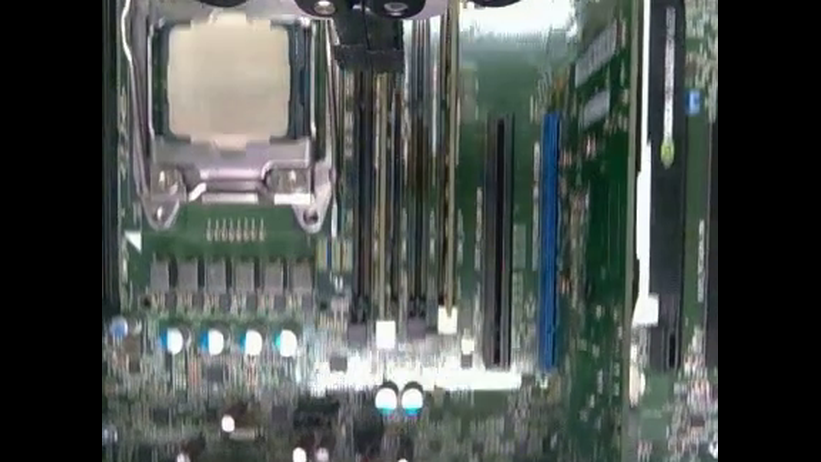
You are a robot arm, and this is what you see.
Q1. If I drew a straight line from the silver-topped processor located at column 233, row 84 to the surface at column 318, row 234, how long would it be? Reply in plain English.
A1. Approximately 6.0 centimeters.

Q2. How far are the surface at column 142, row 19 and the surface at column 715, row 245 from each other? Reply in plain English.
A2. Around 22.1 centimeters.

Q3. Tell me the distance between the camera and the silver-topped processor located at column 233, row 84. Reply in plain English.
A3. 20.1 centimeters.

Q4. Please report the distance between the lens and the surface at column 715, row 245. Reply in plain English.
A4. 20.1 centimeters, roughly.

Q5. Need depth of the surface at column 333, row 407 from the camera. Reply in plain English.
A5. Its depth is about 20.5 centimeters.

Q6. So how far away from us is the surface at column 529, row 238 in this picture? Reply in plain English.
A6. Maybe 20.6 centimeters.

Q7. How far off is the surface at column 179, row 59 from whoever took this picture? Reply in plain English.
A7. It's 20.2 centimeters away.

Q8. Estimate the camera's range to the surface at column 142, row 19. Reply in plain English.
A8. The depth is 20.5 centimeters.

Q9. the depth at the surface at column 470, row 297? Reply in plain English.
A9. Roughly 20.6 centimeters.

